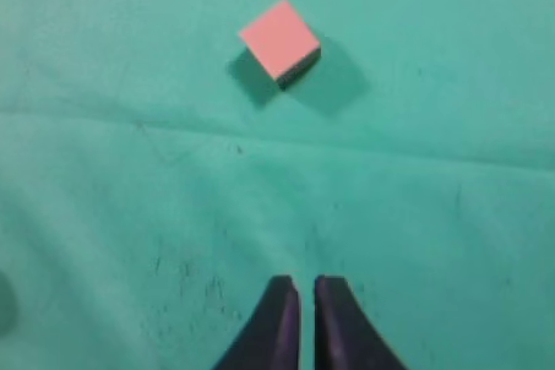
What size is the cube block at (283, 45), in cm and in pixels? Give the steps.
Real span ≈ 3.8 cm
Edge pixels: (260, 15), (303, 71)
Span in pixels = sqrt((303 - 260)^2 + (71 - 15)^2) = 71 px
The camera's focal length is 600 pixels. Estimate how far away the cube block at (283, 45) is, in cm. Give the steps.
Depth = focal length * real span / span in pixels = 600 * 3.8 / 71 = 32.1 cm
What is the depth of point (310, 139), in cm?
33.1
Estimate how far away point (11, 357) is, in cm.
32.6
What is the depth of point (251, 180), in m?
0.329
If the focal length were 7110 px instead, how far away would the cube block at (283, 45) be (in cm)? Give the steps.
Depth = focal length * real span / span in pixels = 7110 * 3.8 / 71 = 380.5 cm
